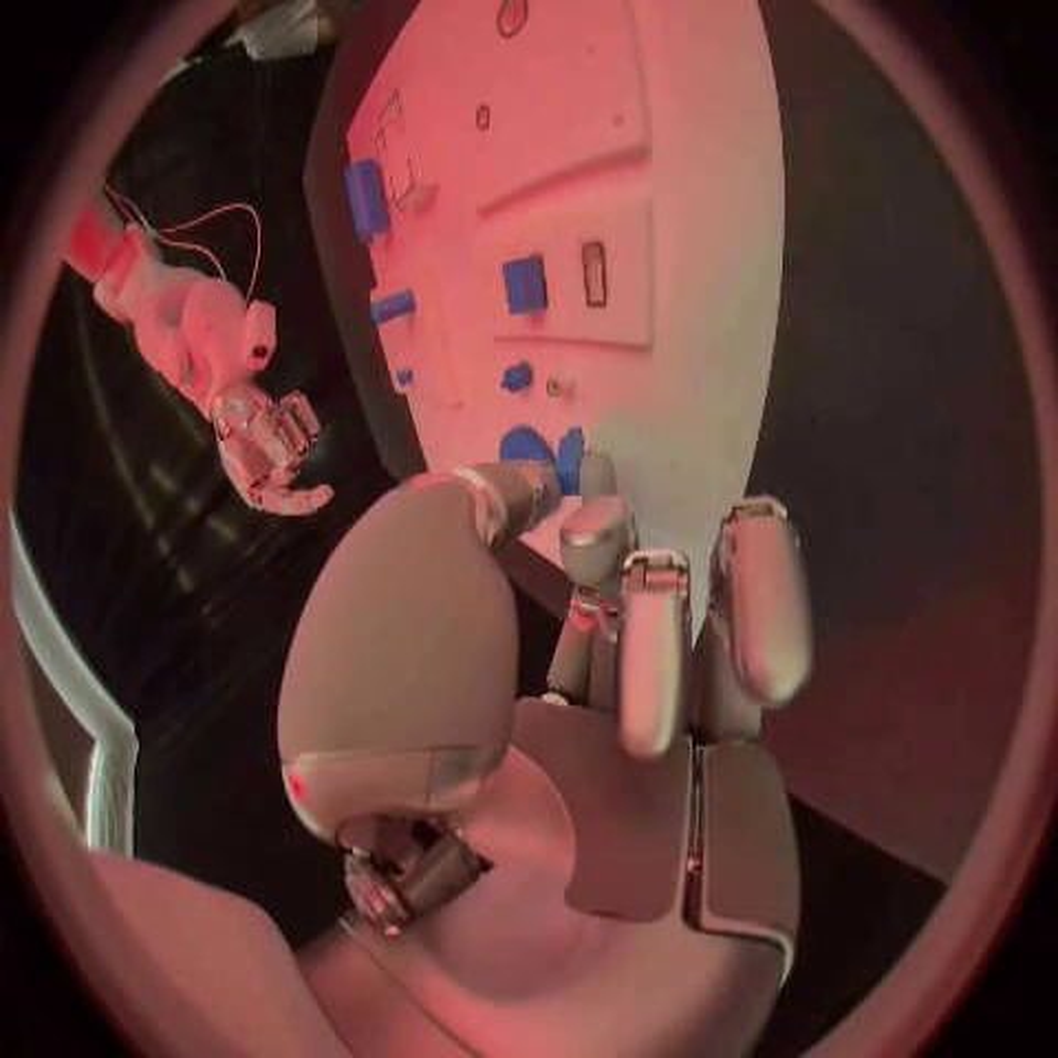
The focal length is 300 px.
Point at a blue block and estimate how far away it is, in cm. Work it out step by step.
Pixel: (527, 292)
Opposite edges: (521, 257), (529, 312)
Size in pixels = √((529 - 521)² + (312 - 257)²) = 56 px
True size ≈ 2.3 cm
Depth = focal length × true size / size in pixels = 300 × 2.3 / 56 = 12.3 cm
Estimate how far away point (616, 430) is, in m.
0.157
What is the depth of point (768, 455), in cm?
10.3
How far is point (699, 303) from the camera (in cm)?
9.5
